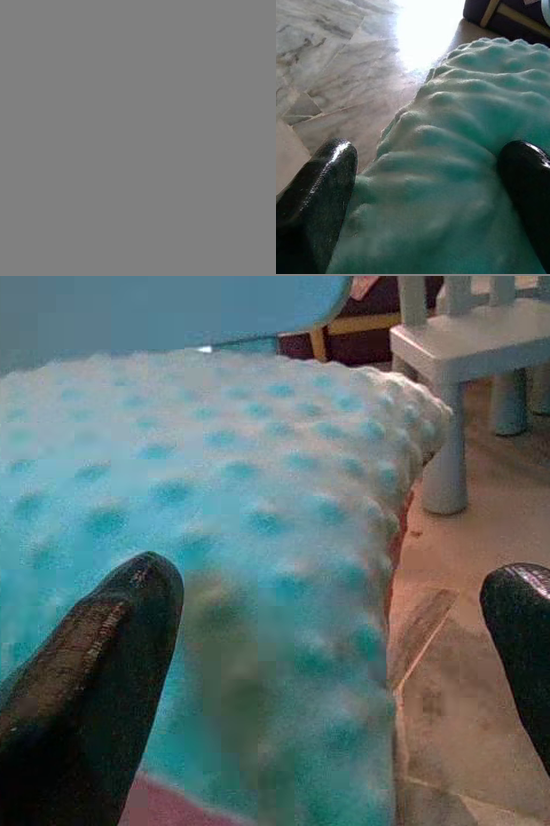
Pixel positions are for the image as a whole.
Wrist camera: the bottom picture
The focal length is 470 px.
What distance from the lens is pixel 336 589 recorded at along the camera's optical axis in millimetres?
127

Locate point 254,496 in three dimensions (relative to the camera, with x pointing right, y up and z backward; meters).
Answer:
(-0.006, 0.017, -0.144)

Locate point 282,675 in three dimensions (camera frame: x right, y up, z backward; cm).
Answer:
(0.2, -3.1, -11.7)

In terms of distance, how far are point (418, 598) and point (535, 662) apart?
724mm

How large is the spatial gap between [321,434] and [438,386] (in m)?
0.72

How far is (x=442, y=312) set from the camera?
1.06 metres

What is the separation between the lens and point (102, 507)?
0.14 m

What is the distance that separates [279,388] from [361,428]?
0.06m

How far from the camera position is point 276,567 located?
126 mm

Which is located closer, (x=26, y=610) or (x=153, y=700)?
(x=153, y=700)

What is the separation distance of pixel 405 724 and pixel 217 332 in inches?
20.38

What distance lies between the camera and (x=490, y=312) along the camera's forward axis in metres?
0.94

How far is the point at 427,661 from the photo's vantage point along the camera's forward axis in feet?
2.25

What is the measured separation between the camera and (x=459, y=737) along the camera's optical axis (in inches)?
22.72

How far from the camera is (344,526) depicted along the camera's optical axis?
14.3 centimetres

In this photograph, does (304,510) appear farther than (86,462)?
No

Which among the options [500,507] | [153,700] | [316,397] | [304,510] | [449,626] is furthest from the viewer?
[500,507]
